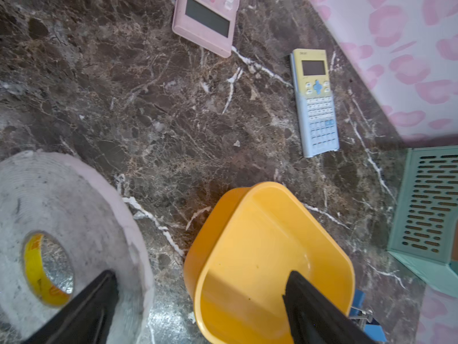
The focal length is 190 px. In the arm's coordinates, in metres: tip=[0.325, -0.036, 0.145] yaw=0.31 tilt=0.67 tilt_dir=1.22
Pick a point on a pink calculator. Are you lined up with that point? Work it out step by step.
Pink calculator: at (205, 19)
Going straight down, the gripper lands at: (148, 224)
Gap right in the image ~ 0.060 m
Gap up in the image ~ 0.230 m
Image right, in the arm's axes = (cos(yaw), sin(yaw)) = (cos(0.31), sin(0.31)) = (0.952, 0.305)
Image up, in the arm's axes = (-sin(yaw), cos(yaw)) = (-0.305, 0.952)
Move = gap right * image right + gap up * image up = 0.060 * (0.952, 0.305) + 0.230 * (-0.305, 0.952) = (-0.013, 0.237) m
New position = tip + move = (0.325, -0.036) + (-0.013, 0.237) = (0.312, 0.201) m
Distance to move = sqrt((-0.013)**2 + 0.237**2) = 0.237 m
Lined up (within 0.02 m)? 0.237 >= 0.02, so no
